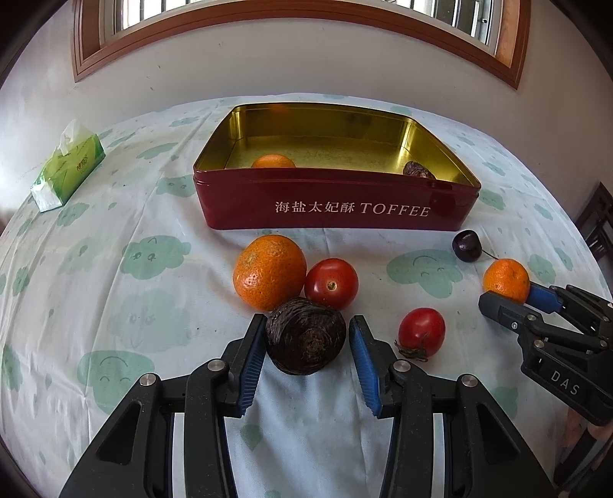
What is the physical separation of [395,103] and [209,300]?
0.729 meters

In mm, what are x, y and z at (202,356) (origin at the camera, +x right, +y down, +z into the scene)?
(-59, 54, 114)

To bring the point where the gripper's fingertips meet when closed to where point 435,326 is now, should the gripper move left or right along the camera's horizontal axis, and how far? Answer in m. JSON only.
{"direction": "right", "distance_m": 0.068}

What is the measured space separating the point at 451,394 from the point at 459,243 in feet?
0.458

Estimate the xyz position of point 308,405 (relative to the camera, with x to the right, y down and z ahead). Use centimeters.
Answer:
(0.0, 7.4, 10.2)

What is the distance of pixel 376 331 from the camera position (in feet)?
0.428

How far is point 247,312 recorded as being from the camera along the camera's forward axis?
0.134 metres

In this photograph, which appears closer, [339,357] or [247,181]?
[339,357]

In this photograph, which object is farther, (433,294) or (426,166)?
(426,166)

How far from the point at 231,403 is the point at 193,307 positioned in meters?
0.086

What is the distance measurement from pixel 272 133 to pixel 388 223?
20.0cm

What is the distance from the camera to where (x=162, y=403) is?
0.058m

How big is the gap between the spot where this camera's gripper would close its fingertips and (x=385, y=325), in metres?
0.047

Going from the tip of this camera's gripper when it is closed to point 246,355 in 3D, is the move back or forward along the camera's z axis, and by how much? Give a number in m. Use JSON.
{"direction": "back", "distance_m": 0.047}

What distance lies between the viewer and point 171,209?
18.6 centimetres

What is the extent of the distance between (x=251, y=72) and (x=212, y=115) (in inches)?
10.40

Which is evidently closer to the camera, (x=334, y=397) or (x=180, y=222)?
(x=334, y=397)

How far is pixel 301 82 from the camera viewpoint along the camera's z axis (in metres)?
0.514

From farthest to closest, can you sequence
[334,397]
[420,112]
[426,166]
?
[420,112]
[426,166]
[334,397]

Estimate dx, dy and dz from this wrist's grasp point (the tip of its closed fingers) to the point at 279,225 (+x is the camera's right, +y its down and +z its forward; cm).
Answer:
(-2.1, -6.0, 4.3)

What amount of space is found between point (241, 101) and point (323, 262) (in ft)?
1.521

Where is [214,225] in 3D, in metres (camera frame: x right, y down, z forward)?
(-0.072, -0.026, 0.170)

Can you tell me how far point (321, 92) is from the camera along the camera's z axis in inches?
21.25

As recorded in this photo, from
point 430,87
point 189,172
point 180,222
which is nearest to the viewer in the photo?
point 180,222

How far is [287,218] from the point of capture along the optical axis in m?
0.169

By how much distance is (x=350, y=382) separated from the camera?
0.111 m

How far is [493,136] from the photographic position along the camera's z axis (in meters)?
0.604
